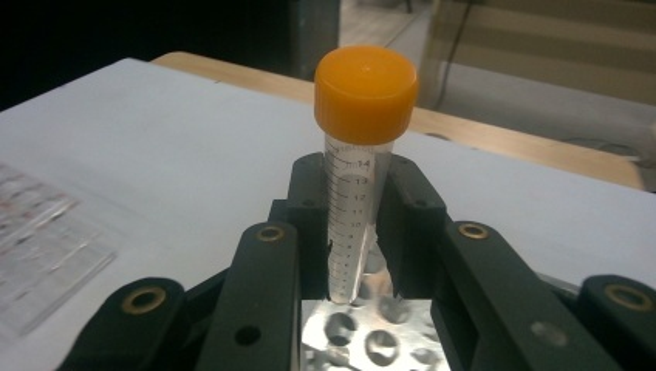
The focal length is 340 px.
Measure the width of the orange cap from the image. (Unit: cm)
1.8 cm
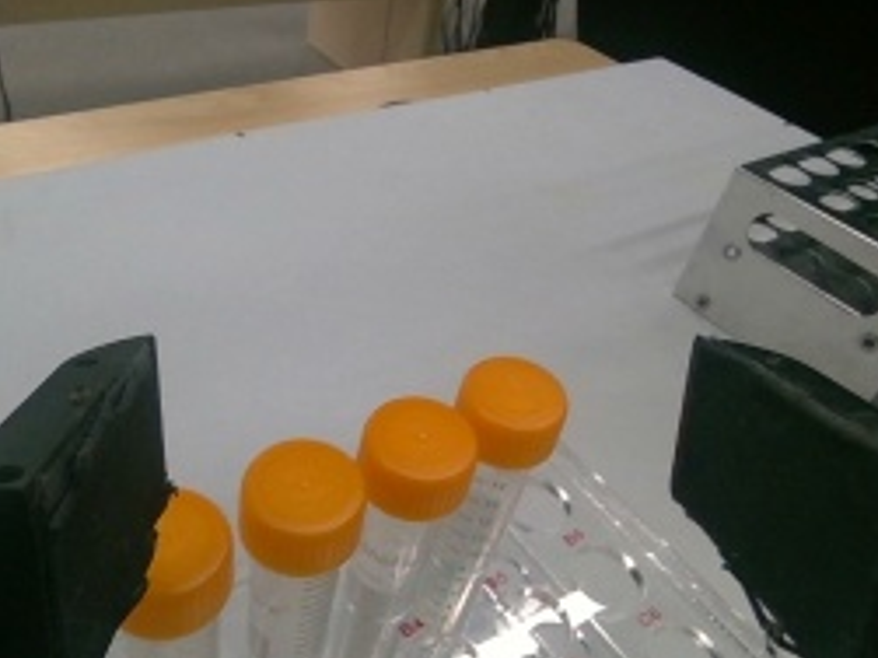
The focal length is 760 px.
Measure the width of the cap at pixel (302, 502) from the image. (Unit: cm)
1.9 cm
